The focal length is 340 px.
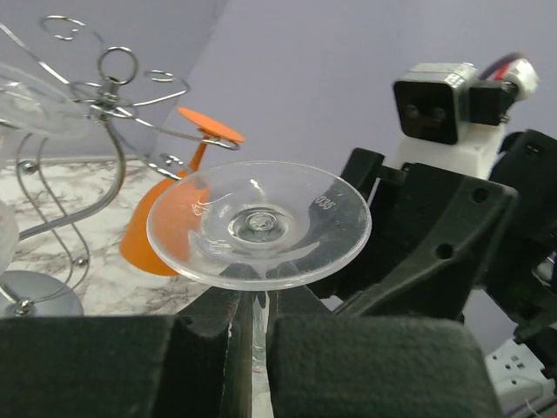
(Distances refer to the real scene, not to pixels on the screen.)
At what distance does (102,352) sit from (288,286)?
0.07 metres

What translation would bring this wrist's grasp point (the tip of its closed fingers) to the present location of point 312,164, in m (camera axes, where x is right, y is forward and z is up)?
(0.076, 0.626, 0.130)

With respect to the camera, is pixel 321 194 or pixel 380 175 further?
pixel 380 175

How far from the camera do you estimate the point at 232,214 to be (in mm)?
121

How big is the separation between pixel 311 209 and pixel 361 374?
100 millimetres

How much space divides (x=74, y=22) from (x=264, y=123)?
0.40 meters

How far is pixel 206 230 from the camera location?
0.11 metres

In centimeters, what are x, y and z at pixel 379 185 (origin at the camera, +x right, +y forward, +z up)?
(6.2, 21.7, 1.8)

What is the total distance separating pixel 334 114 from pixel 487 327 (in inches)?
21.65

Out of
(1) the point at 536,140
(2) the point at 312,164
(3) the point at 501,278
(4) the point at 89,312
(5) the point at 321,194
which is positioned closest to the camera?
(5) the point at 321,194

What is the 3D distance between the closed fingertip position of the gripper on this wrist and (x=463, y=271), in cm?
9.4

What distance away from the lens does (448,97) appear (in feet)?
0.56

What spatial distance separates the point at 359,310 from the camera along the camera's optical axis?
14.8cm

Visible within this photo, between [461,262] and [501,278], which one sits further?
[501,278]

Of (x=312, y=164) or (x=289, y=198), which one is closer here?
(x=289, y=198)

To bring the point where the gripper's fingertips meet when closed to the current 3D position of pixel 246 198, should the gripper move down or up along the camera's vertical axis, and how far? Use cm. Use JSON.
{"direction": "up", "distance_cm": 2.4}

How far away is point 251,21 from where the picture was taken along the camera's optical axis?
0.77m

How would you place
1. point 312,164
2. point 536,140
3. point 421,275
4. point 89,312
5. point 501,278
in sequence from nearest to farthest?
point 421,275 < point 536,140 < point 501,278 < point 89,312 < point 312,164

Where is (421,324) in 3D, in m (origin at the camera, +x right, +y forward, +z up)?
(0.014, 0.033, -0.011)

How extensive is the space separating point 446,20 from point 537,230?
22.18 inches

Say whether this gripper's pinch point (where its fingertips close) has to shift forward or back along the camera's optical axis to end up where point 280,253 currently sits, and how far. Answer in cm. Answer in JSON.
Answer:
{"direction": "back", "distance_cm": 3.6}

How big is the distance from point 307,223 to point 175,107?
87.5 cm

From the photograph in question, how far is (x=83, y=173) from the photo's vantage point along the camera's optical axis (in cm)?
72.1

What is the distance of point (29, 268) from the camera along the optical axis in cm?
48.6

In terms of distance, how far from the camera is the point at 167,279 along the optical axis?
628 mm

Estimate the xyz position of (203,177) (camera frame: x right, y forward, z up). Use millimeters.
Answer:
(-30, 130, 14)

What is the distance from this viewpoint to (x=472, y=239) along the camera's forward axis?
153 mm
